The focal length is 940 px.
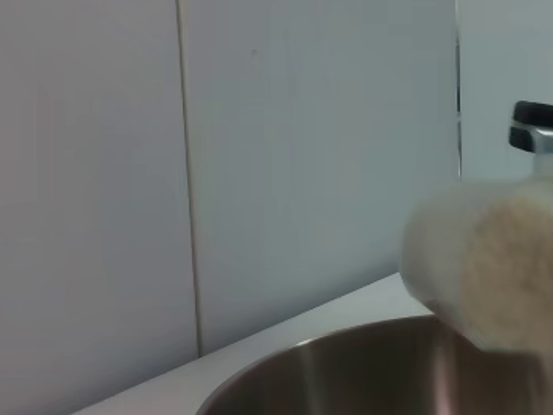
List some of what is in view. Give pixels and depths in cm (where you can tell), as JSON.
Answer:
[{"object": "bowl", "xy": [332, 378], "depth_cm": 38.2}, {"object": "cup", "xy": [519, 259]}]

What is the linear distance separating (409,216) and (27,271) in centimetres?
41.9

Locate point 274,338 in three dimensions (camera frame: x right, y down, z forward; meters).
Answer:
(-0.001, 0.094, 0.682)

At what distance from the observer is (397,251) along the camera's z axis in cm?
86.7

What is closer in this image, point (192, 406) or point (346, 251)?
point (192, 406)

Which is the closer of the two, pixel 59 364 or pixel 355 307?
pixel 59 364

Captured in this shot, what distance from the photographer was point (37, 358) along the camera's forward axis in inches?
22.41

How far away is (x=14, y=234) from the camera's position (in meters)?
0.549

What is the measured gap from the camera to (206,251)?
0.669 metres

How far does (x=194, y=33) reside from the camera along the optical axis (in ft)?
2.108

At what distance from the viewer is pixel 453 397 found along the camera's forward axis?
0.397 m

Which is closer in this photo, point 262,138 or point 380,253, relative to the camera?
point 262,138

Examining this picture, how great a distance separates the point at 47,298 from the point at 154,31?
0.181m

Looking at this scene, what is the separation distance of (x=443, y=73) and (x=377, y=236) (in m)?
0.188

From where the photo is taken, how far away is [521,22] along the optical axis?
0.891 m

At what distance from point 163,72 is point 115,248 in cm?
11.9

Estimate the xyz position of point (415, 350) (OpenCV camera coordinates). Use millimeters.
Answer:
(59, 61, 397)

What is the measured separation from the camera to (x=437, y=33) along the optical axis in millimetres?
895
